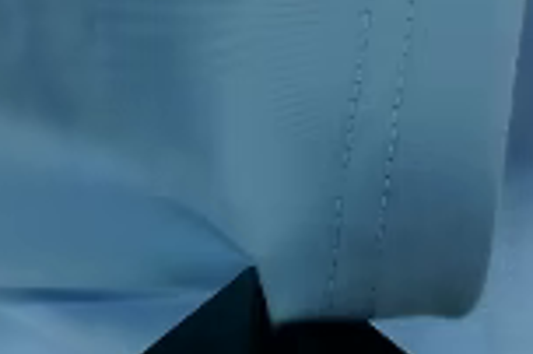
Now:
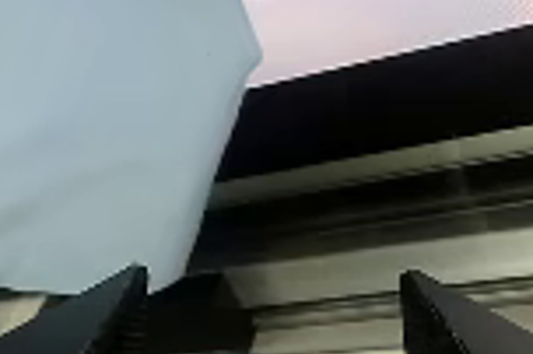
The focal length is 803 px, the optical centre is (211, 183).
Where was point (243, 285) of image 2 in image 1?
out of view
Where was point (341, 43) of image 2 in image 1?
out of view
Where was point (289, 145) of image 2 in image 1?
out of view
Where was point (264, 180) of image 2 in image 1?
out of view
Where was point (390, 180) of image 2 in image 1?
out of view
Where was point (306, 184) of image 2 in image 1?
out of view
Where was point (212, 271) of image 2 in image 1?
out of view
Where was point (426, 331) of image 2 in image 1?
on the gripper
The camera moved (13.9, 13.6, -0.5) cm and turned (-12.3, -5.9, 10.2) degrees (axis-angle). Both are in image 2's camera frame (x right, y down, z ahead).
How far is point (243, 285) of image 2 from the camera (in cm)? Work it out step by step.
In image 1: out of view, so can't triangulate
Depth ≈ 36.7 cm
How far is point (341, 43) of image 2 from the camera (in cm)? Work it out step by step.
In image 1: out of view, so can't triangulate
Depth ≈ 29.0 cm
